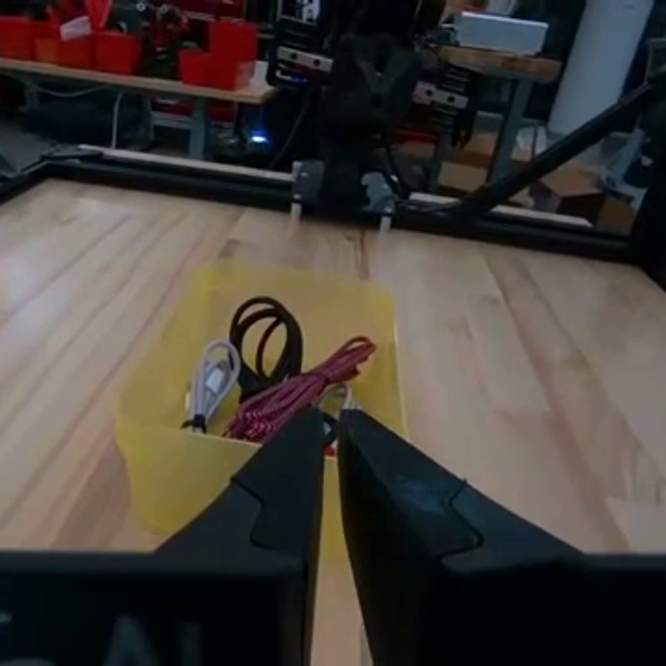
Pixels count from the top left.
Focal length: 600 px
Please report the left/right offset of the yellow bin seen at 182,463 from the gripper. I need it in millimetres. Roughly is fine. Answer in JSON. Count right as positive.
Answer:
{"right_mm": -54}
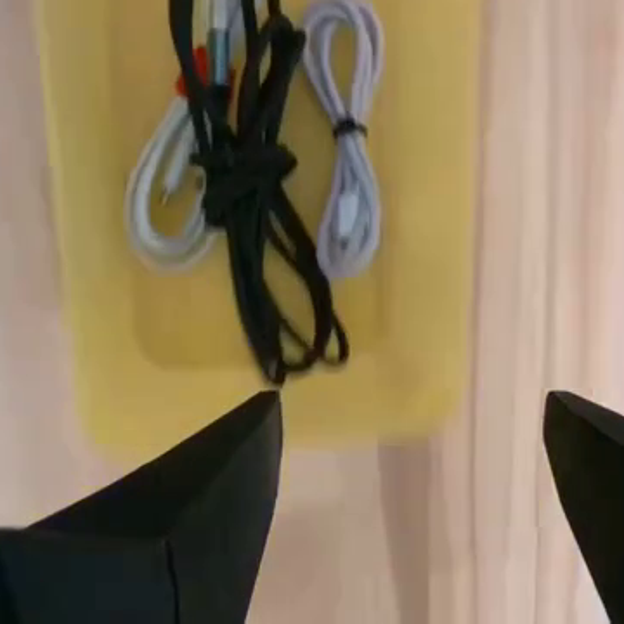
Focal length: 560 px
Please report the left/right offset of the yellow bin seen at 167,370 from the gripper. I need it in millimetres. Roughly is fine. Answer in JSON. Use signs: + is right.
Answer:
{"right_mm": -97}
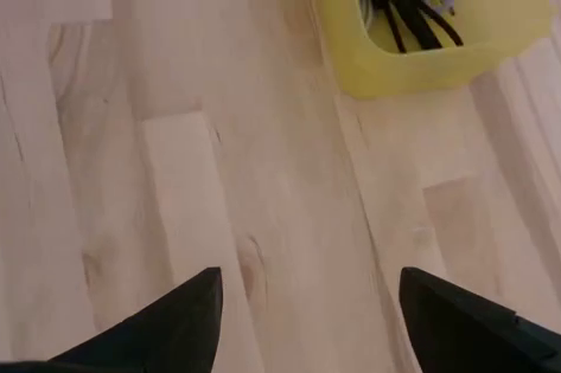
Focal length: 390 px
Please report the left/right offset of the yellow bin seen at 501,25 from the gripper. I need it in millimetres. Roughly is fine. Answer in JSON. Positive means right.
Answer:
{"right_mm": 141}
